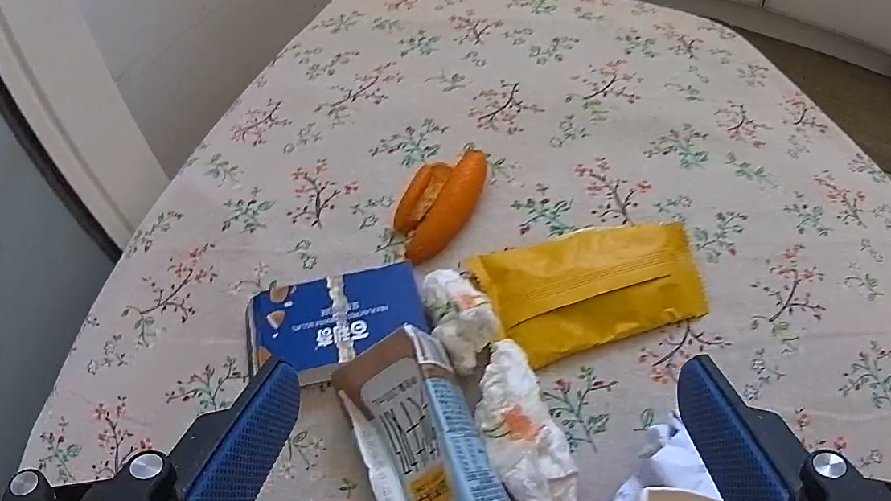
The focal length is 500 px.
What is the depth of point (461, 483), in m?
0.174
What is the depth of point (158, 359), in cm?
25.0
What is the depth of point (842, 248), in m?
0.296
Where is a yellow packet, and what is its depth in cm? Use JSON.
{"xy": [582, 289], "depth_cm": 26.1}
